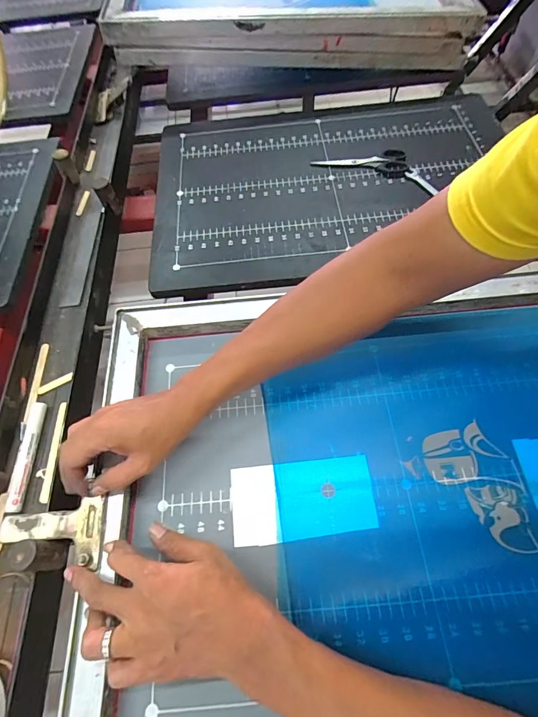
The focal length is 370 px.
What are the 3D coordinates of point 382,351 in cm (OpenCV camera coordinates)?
(13.7, -0.9, 44.9)

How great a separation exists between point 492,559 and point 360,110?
741 mm

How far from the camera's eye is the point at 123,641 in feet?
0.904

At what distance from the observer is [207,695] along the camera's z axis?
31.1cm

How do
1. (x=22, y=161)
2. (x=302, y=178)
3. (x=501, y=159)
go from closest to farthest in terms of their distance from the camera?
1. (x=501, y=159)
2. (x=302, y=178)
3. (x=22, y=161)

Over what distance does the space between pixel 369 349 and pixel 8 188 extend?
2.223 ft

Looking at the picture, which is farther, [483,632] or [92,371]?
[92,371]

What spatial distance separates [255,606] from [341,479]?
149 mm

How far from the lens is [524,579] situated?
0.337 meters

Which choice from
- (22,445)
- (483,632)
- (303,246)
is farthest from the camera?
(303,246)

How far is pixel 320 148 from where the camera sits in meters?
0.649

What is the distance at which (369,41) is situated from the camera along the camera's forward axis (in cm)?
69.3

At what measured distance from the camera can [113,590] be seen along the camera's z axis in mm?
298

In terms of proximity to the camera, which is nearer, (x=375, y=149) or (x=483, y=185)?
(x=483, y=185)

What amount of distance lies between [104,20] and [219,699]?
96.1 centimetres

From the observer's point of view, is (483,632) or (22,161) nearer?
(483,632)

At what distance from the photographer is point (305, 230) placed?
561 millimetres

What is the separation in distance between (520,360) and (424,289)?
0.661ft

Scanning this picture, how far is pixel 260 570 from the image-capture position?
0.349 m

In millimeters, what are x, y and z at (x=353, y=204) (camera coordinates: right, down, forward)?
(132, -240, 580)

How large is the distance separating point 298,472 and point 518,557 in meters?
0.216

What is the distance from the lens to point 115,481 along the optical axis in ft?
1.140

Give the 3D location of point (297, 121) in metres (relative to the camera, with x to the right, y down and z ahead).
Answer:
(0.053, -0.448, 0.703)
